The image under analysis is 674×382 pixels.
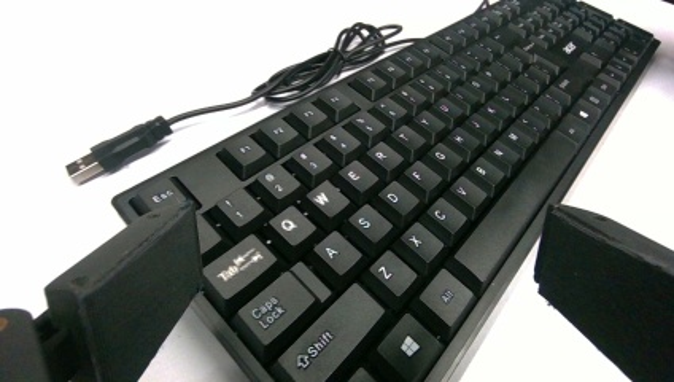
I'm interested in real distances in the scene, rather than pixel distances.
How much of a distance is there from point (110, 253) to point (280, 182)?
3.18 inches

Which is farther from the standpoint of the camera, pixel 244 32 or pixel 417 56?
pixel 244 32

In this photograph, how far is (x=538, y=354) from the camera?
129 mm

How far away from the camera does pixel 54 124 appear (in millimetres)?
167

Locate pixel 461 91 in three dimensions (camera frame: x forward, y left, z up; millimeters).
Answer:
(200, -74, 58)

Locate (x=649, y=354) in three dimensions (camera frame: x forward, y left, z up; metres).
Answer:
(0.062, -0.057, -0.030)

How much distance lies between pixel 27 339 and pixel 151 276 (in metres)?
0.022

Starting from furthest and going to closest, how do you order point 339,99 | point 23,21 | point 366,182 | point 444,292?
point 23,21
point 339,99
point 366,182
point 444,292

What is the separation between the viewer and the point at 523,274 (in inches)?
5.94

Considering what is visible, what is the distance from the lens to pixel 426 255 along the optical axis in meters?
0.130

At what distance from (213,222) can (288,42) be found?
16.6cm

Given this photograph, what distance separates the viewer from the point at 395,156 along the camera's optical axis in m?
0.159

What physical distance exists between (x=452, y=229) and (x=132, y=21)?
247 mm

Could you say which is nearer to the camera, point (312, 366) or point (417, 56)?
point (312, 366)

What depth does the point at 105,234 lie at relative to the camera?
0.136 metres

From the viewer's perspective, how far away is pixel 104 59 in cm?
20.4

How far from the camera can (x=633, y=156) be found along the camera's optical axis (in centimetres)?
21.7

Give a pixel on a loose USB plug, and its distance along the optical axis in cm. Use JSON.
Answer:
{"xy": [83, 169], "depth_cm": 14.8}
